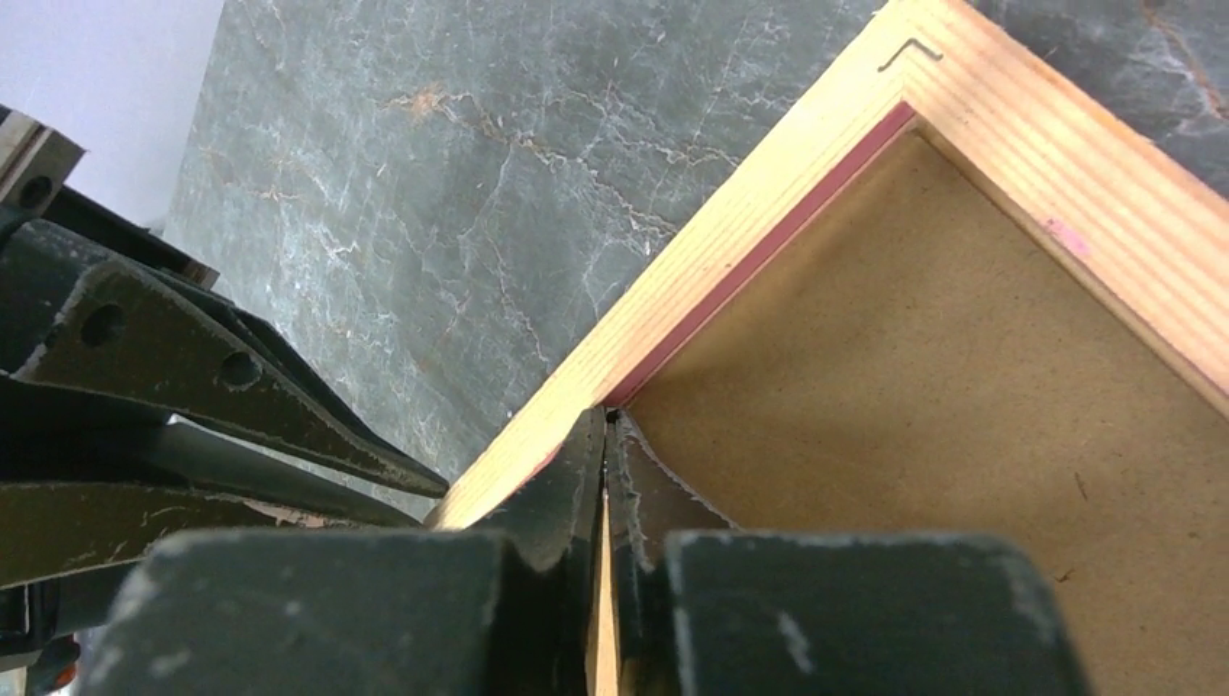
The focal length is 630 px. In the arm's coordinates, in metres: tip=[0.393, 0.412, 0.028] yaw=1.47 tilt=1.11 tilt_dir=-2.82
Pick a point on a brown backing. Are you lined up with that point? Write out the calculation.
Brown backing: at (910, 390)
Where the gripper would land if it went straight down: (648, 418)
Gap right in the picture: about 0.067 m
Gap up in the picture: about 0.007 m
Picture right, in the arm's axes = (cos(yaw), sin(yaw)) = (cos(1.47), sin(1.47)) = (0.101, 0.995)
Picture up, in the arm's axes = (-sin(yaw), cos(yaw)) = (-0.995, 0.101)
Move = gap right * picture right + gap up * picture up = 0.067 * (0.101, 0.995) + 0.007 * (-0.995, 0.101) = (0.000, 0.067) m
Target = tip + move = (0.393, 0.412) + (0.000, 0.067) = (0.393, 0.479) m
Length of the move = sqrt(0.000^2 + 0.067^2) = 0.067 m
Lined up (within 0.02 m)? 0.067 >= 0.02, so no
